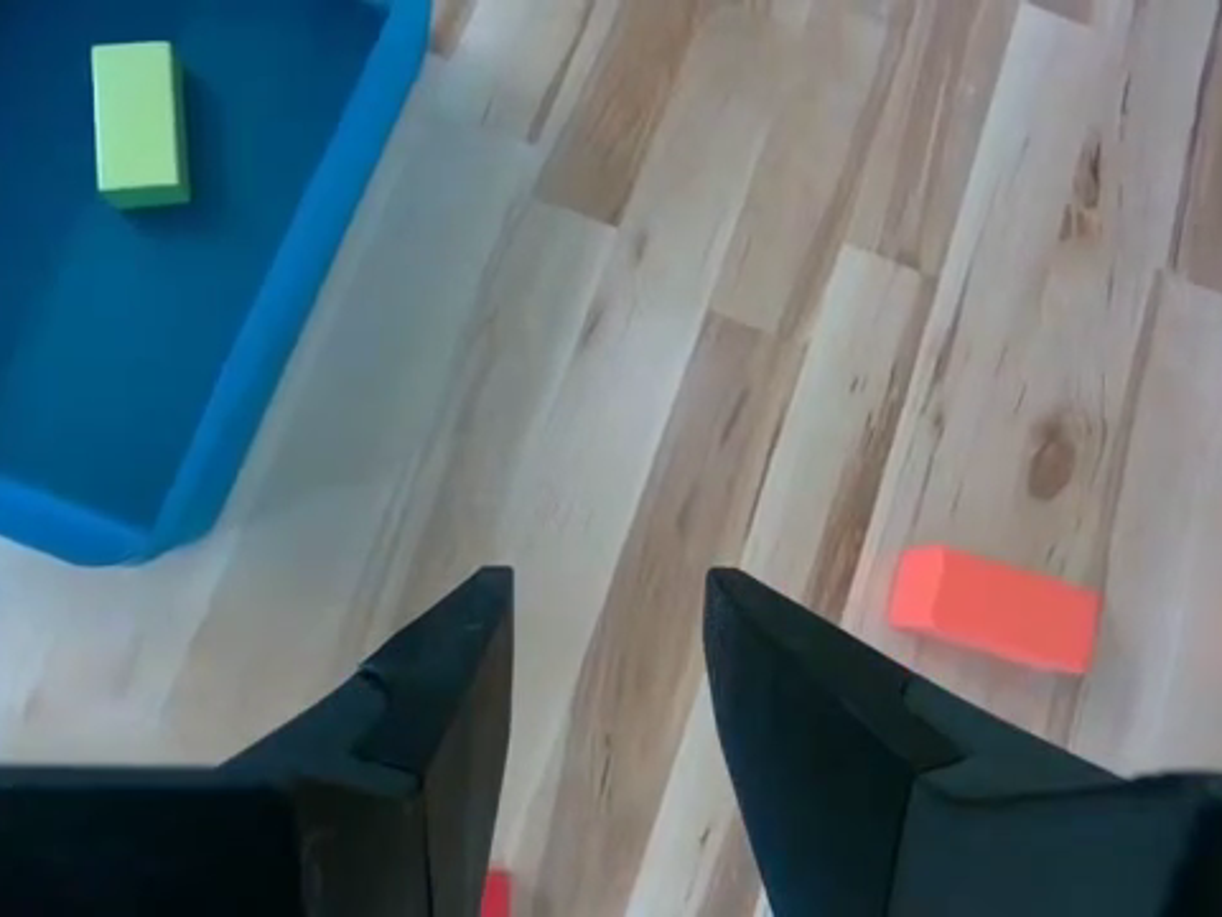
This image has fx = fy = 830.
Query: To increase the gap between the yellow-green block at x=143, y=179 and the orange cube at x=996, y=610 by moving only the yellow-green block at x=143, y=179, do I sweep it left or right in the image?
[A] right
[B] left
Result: [B] left
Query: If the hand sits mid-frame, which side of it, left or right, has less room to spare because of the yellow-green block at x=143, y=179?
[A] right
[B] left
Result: [B] left
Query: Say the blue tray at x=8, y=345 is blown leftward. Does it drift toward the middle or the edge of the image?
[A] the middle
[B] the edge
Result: [B] the edge
